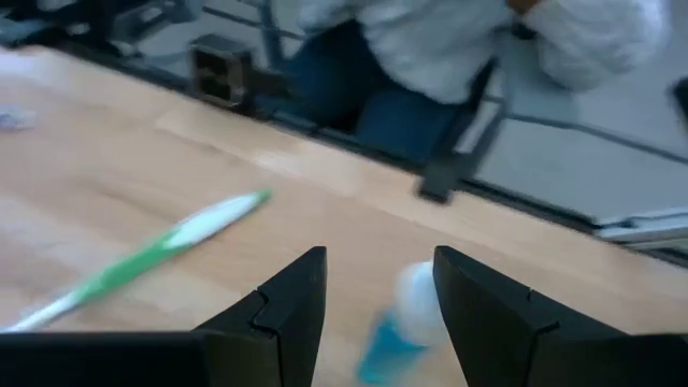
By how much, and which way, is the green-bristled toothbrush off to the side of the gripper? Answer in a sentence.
In the left-right direction, the green-bristled toothbrush is displaced from the claw by 9.4 centimetres left.
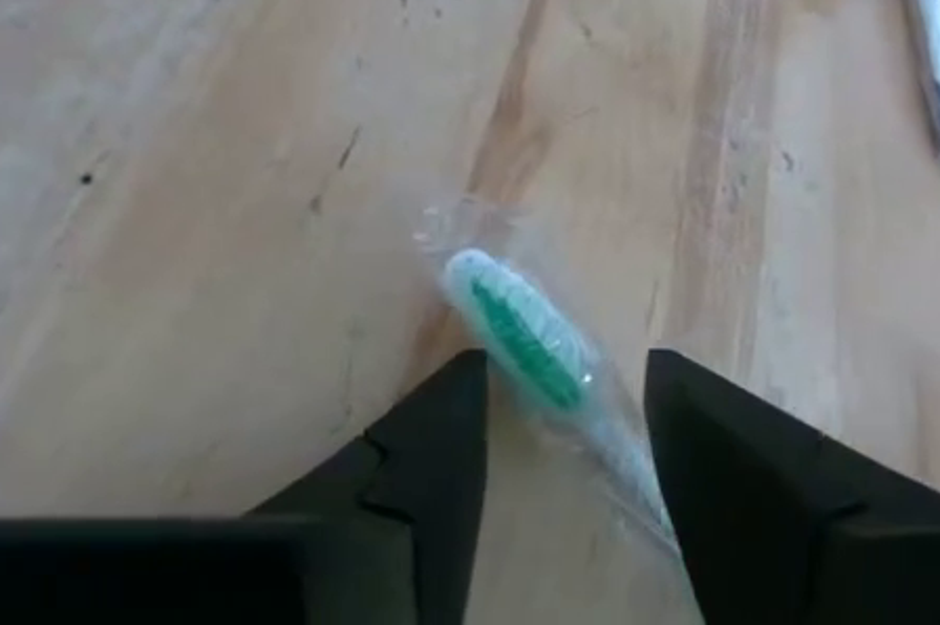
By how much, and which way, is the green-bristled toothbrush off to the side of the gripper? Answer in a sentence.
In the left-right direction, the green-bristled toothbrush is displaced from the claw by 0.3 centimetres left.
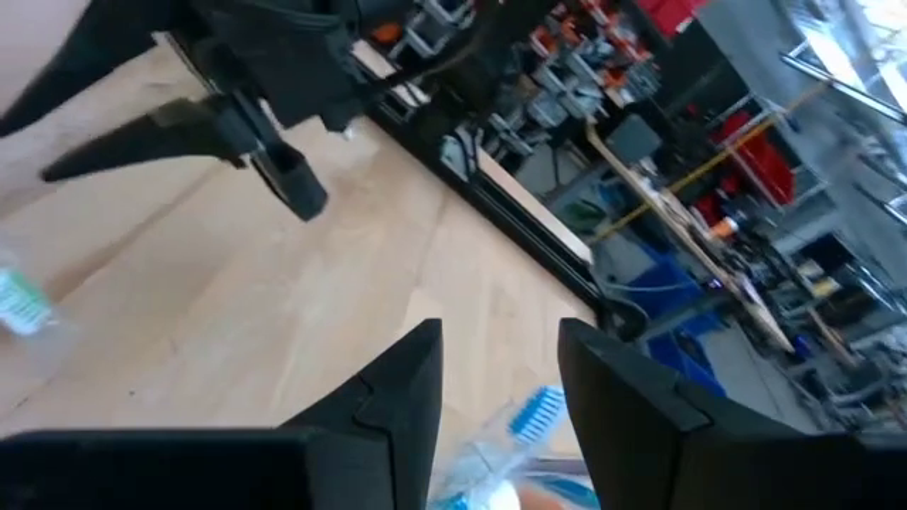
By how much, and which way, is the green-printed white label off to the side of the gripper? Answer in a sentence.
In the left-right direction, the green-printed white label is displaced from the claw by 20.3 centimetres left.
